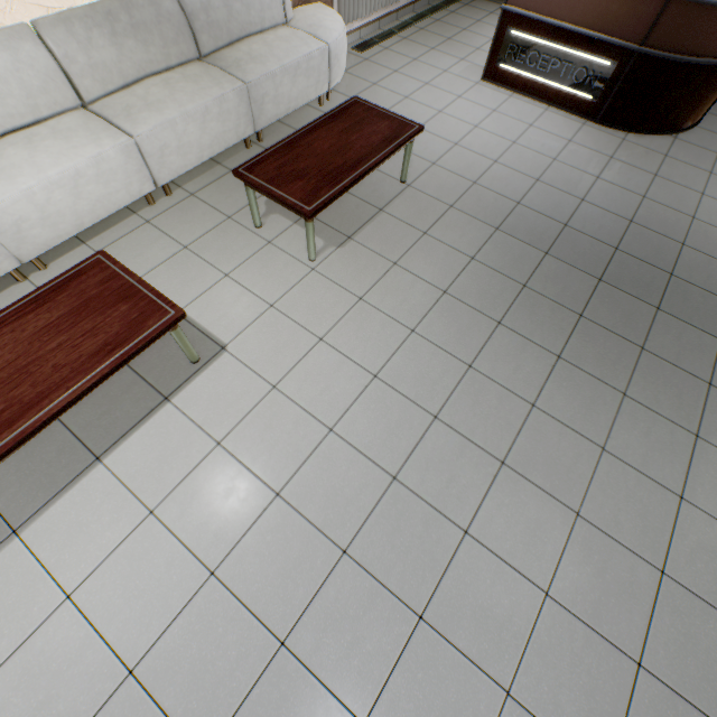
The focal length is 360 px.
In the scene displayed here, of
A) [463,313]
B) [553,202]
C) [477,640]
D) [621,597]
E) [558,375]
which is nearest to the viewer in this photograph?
[477,640]

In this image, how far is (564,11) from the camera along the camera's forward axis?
13.1 feet

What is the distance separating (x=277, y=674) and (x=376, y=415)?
4.68ft

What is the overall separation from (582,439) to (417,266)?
71.4 inches

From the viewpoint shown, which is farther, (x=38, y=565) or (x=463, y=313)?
(x=463, y=313)

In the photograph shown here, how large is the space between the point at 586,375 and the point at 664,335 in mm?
866

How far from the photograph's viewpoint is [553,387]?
8.49 feet

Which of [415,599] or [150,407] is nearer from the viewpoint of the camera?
[415,599]

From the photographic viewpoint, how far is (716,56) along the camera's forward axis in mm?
3750

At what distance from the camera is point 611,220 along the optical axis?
3.57 meters

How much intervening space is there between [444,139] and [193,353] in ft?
12.1

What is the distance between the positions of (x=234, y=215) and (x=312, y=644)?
10.7ft

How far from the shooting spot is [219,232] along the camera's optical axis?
3.19m

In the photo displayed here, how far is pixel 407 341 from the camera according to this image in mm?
2717

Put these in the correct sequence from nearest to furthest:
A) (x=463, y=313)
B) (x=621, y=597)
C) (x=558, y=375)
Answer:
(x=621, y=597) → (x=558, y=375) → (x=463, y=313)

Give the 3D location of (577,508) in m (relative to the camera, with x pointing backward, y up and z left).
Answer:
(-2.18, -0.91, -1.33)

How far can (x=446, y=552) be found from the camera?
79.5 inches

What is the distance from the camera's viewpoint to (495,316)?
9.46ft

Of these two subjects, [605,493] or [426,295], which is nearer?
[605,493]

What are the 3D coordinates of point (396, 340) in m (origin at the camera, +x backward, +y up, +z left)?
(-2.72, 0.14, -0.28)

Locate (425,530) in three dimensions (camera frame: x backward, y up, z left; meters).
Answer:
(-2.07, -0.99, -0.38)

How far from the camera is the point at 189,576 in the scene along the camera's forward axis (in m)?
1.90

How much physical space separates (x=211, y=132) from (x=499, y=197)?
9.36 ft
